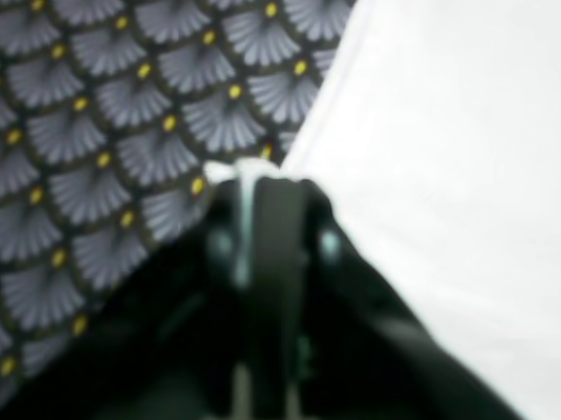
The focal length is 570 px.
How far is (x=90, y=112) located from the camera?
8.89 inches

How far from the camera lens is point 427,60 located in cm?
22.6

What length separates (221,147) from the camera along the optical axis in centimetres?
21.5

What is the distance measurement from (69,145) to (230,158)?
0.210ft

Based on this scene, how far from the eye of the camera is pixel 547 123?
21.3 cm

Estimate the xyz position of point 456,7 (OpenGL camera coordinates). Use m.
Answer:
(0.069, 0.079, -0.234)

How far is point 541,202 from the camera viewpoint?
0.201 meters

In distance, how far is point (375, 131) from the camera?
0.705ft

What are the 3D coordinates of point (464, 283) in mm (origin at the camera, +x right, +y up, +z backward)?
(61, -25, -191)

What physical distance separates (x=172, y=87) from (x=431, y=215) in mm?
110

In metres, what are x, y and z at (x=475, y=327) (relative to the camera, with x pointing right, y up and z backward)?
(0.063, -0.039, -0.186)

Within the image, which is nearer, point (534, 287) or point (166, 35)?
point (534, 287)

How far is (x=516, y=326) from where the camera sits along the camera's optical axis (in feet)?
0.608

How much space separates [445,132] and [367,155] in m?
0.030

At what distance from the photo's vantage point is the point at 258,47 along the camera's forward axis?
232mm

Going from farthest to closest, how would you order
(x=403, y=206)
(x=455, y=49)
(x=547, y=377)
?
1. (x=455, y=49)
2. (x=403, y=206)
3. (x=547, y=377)

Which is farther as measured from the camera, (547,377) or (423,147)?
(423,147)

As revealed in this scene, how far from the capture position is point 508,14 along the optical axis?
0.231 metres

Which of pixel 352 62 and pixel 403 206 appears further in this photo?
pixel 352 62

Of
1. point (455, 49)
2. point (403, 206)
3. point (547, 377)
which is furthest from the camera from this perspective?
point (455, 49)

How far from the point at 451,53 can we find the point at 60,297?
17.2 centimetres

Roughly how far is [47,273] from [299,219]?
13.2 cm

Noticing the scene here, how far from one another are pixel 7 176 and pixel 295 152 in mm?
111
